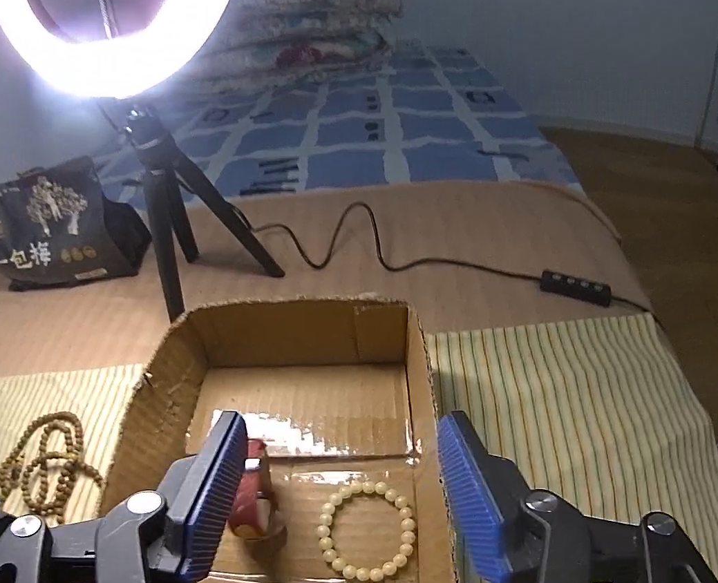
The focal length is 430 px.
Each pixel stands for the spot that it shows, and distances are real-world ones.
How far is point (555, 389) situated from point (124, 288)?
16.95 inches

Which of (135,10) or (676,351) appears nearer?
(135,10)

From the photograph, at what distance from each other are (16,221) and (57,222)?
0.070m

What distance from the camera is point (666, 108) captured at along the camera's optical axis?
132.8 cm

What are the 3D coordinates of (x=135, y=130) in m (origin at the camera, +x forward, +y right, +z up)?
(0.279, -0.170, 0.127)

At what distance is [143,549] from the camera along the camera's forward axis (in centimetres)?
5.9

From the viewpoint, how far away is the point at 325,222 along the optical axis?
46.5 cm

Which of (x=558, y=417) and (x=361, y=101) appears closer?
(x=558, y=417)

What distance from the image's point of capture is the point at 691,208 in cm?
105.5

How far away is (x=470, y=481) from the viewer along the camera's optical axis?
3.42 inches

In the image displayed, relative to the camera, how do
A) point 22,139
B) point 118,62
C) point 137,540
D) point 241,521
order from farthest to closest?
1. point 22,139
2. point 118,62
3. point 241,521
4. point 137,540

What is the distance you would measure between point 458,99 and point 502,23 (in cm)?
76.0

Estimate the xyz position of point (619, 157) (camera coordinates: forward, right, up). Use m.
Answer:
(1.311, 0.969, 0.504)

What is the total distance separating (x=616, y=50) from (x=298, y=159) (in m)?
1.442

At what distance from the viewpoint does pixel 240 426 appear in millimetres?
109

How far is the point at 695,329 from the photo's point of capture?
0.718 metres

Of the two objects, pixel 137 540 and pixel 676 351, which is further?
pixel 676 351

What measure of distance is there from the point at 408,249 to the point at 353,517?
0.265m

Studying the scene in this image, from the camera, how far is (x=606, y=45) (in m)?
1.222

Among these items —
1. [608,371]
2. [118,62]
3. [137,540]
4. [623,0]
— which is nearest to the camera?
[137,540]

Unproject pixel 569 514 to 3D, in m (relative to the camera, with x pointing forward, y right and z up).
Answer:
(0.068, 0.042, -0.043)

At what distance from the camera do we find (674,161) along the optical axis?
1289 millimetres

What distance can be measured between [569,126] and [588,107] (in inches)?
4.72
